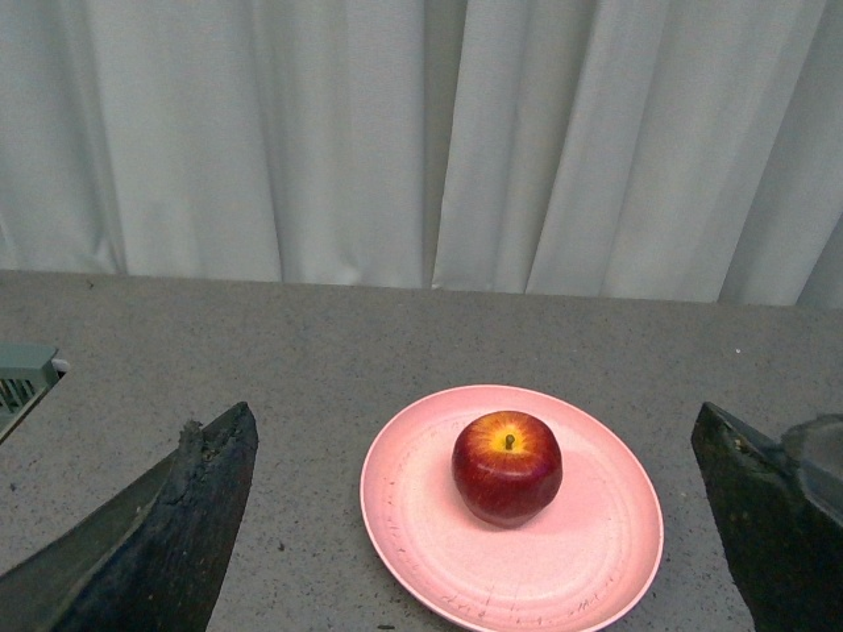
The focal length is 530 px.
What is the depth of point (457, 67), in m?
0.569
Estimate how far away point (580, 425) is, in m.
0.467
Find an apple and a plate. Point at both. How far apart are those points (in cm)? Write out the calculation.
Apple: at (507, 457), depth ≈ 36.4 cm
Plate: at (569, 572), depth ≈ 36.8 cm
Difference in the image plane ≈ 9.3 cm
Depth difference = 36.8 - 36.4 = 0.4 cm
Total distance = √(difference in the image plane² + depth difference²) = √(9.3² + 0.4²) = 9.3 cm
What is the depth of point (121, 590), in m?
0.062
